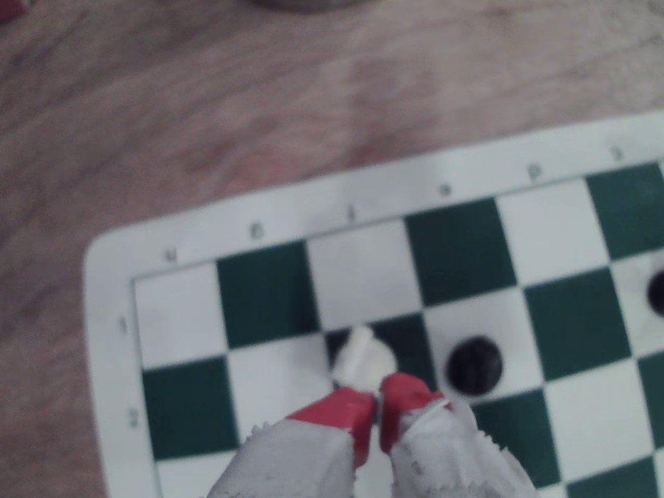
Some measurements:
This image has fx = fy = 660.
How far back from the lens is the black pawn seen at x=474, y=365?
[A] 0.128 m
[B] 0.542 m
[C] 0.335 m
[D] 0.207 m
[D] 0.207 m
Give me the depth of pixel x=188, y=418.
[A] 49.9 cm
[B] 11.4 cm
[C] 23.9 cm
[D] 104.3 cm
[C] 23.9 cm
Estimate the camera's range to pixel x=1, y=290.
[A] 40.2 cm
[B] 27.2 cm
[B] 27.2 cm
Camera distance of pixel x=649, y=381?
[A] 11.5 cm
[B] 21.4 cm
[B] 21.4 cm
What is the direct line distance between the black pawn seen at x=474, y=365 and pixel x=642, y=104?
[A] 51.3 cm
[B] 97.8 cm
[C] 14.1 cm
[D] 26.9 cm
[C] 14.1 cm
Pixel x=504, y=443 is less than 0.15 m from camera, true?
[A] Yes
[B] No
[B] No
